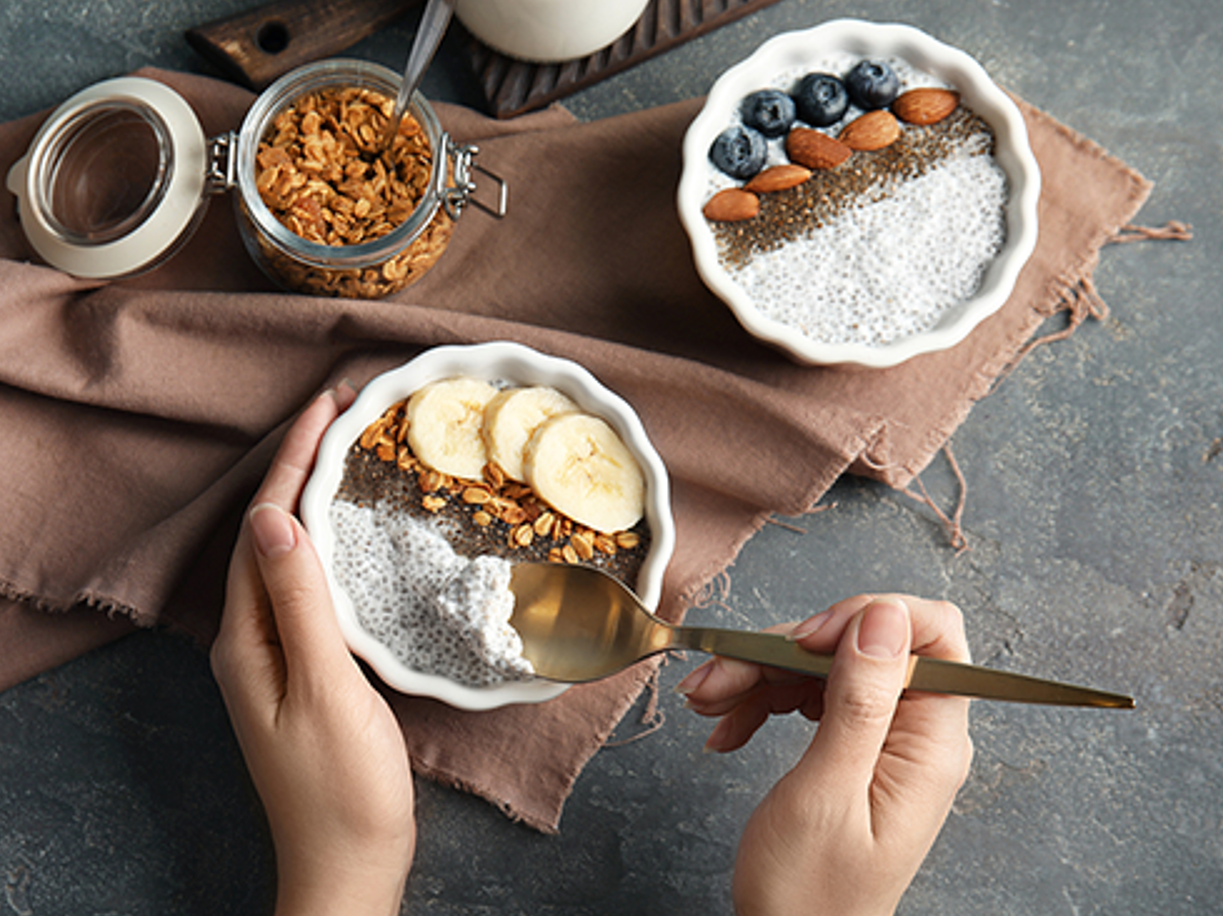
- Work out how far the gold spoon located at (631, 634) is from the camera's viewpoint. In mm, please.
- Around 420 mm.
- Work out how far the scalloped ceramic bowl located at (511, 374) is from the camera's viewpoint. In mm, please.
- Around 442 mm.
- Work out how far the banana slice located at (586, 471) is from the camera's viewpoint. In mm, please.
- Around 428 mm.
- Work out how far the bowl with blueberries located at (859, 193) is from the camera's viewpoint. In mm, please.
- Around 451 mm.
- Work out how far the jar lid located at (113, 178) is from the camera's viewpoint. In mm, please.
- Around 460 mm.
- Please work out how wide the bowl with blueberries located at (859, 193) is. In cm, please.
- 12.0 cm wide.
